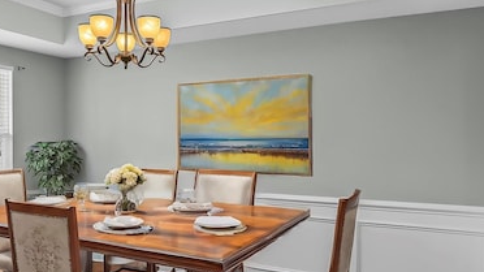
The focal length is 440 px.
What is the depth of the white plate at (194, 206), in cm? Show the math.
Edges: (169, 206), (213, 207)
Real span ≈ 29.7 cm
Apparent span = √((213 - 169)² + (207 - 206)²) = 44 px
Distance from the camera = focal length × real span / apparent span = 440 × 29.7 / 44 = 297.0 cm
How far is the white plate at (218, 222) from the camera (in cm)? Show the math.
Edges: (194, 222), (241, 222)
Real span ≈ 26.3 cm
Apparent span = 241 - 194 = 47 px
Distance from the camera = focal length × real span / apparent span = 440 × 26.3 / 47 = 246.2 cm
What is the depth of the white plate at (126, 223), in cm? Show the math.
Edges: (102, 222), (144, 222)
Real span ≈ 23.1 cm
Apparent span = 144 - 102 = 42 px
Distance from the camera = focal length × real span / apparent span = 440 × 23.1 / 42 = 242.0 cm
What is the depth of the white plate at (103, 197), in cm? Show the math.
Edges: (88, 197), (118, 197)
Real span ≈ 22.3 cm
Apparent span = 118 - 88 = 30 px
Distance from the camera = focal length × real span / apparent span = 440 × 22.3 / 30 = 327.1 cm
